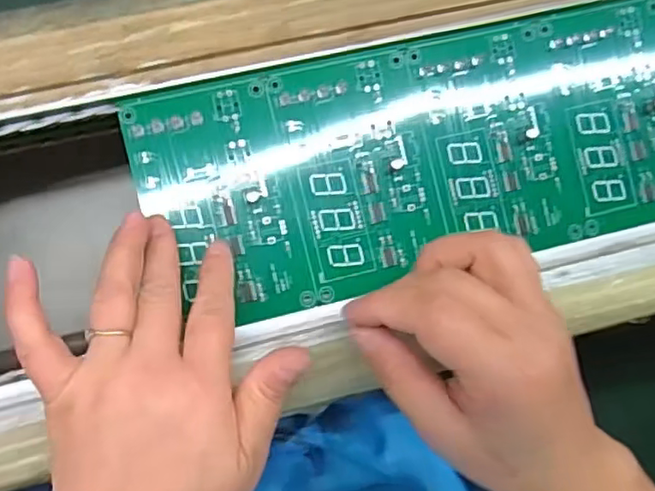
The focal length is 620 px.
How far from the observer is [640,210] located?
35.5 centimetres

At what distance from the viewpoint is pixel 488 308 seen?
248 mm

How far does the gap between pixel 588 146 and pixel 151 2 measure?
0.800ft

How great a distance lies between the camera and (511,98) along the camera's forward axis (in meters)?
0.348

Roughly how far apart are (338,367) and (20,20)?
0.225 m

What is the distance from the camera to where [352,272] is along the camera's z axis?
0.323 m

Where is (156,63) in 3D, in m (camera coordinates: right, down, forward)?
(-0.085, -0.089, 0.309)

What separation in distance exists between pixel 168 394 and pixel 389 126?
18.1 cm

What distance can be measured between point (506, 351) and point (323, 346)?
101mm

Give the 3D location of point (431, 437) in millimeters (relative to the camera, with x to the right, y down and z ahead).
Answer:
(44, 82, 260)

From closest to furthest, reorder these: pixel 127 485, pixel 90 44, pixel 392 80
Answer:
1. pixel 127 485
2. pixel 90 44
3. pixel 392 80

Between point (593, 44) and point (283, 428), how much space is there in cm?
31.6

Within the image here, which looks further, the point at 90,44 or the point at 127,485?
the point at 90,44

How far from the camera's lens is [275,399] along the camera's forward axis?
255mm

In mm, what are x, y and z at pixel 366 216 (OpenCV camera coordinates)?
(20, -14, 327)

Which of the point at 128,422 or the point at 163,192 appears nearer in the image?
the point at 128,422

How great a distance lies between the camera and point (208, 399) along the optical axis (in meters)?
0.244

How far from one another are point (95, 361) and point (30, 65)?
0.149m

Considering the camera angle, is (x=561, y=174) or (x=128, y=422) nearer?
(x=128, y=422)

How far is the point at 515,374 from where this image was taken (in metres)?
0.230

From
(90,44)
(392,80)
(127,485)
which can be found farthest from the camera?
(392,80)

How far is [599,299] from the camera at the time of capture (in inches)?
13.20

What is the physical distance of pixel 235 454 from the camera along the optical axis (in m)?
0.244
